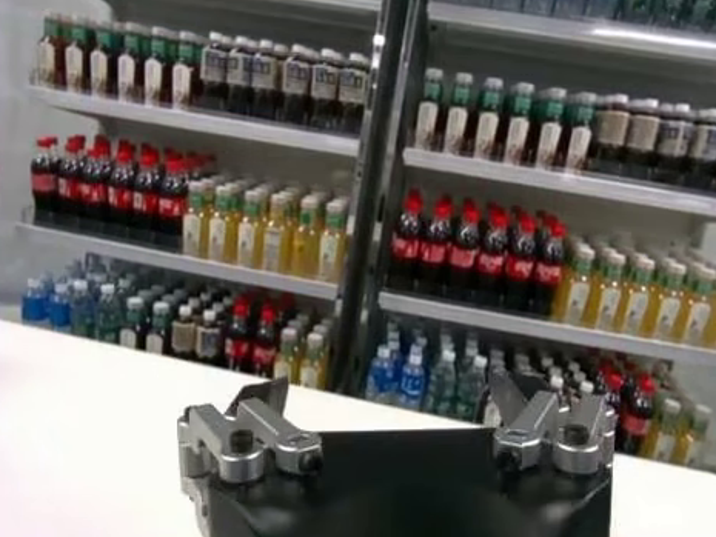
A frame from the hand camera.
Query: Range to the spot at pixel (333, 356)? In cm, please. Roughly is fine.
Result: 125 cm
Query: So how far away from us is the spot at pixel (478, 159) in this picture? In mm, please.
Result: 1202 mm
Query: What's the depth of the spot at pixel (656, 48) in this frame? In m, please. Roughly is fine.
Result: 1.16 m
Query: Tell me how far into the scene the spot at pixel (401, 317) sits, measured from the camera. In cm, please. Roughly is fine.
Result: 152 cm
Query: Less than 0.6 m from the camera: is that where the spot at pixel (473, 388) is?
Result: no
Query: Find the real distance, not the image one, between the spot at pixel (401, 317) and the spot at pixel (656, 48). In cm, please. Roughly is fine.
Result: 94 cm
